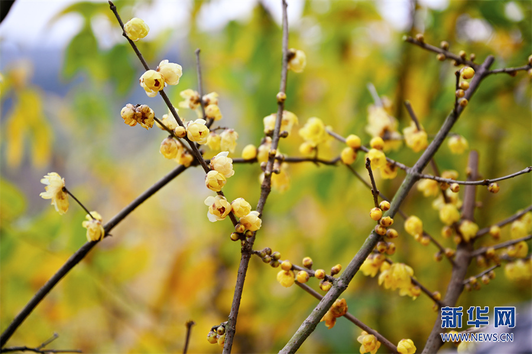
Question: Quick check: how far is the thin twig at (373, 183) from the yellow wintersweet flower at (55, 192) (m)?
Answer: My estimate is 0.184 m.

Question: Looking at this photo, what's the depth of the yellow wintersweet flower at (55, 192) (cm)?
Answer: The depth is 29.4 cm.

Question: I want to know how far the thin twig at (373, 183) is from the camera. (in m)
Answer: That's 0.250 m.

